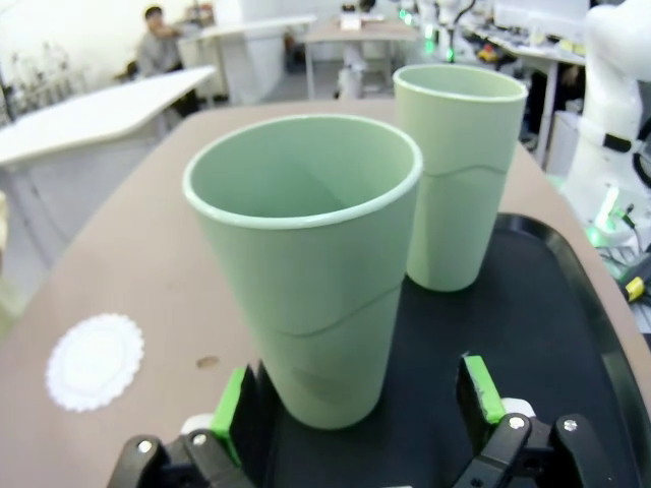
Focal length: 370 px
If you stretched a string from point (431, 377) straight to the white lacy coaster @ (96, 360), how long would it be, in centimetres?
25.9

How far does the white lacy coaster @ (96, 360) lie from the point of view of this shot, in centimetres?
25.5

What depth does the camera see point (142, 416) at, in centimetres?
21.9

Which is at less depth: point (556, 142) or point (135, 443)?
point (135, 443)

